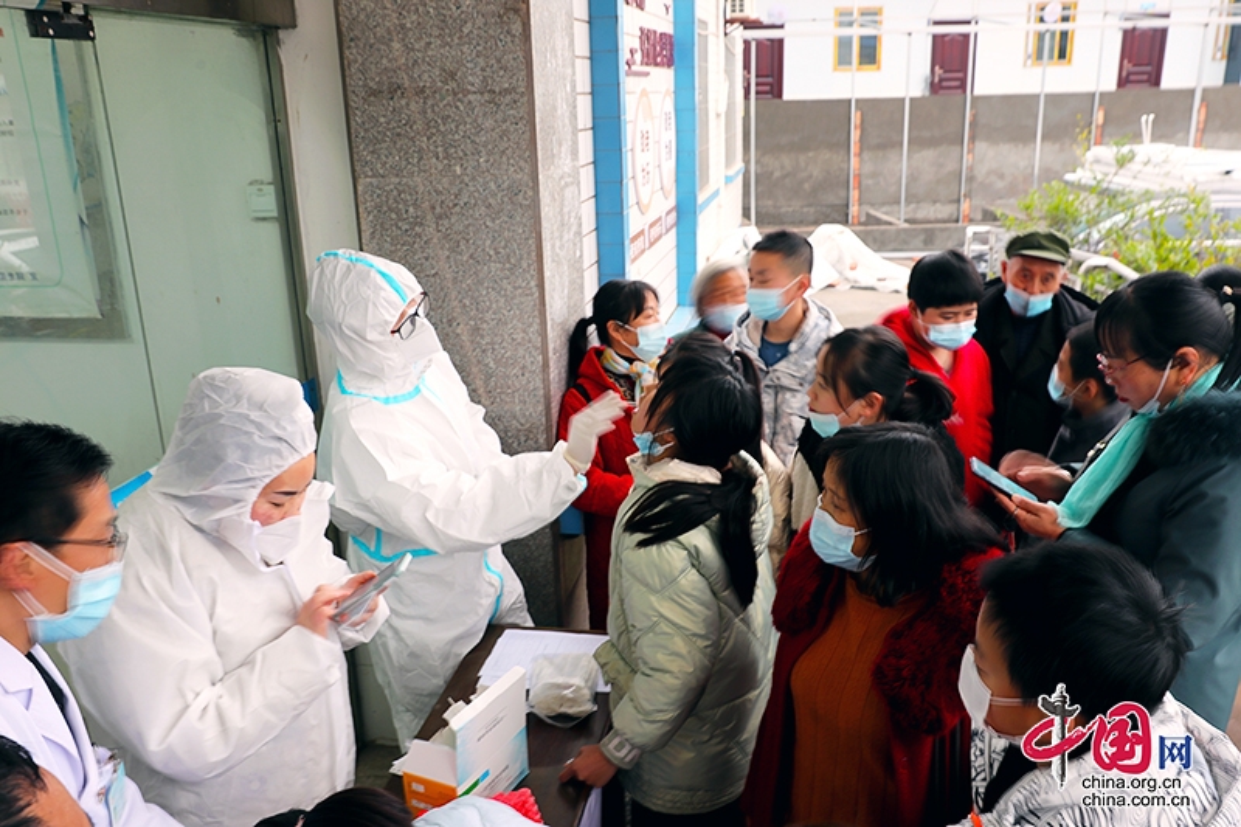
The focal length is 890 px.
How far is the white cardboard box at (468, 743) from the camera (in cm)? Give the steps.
Endpoints: (405, 802), (527, 713)
True span ≈ 27.7 cm
Span in pixels = sqrt((527 - 405)^2 + (802 - 713)^2) = 151 px
Distance = focal length * true span / span in pixels = 890 * 27.7 / 151 = 163.3 cm
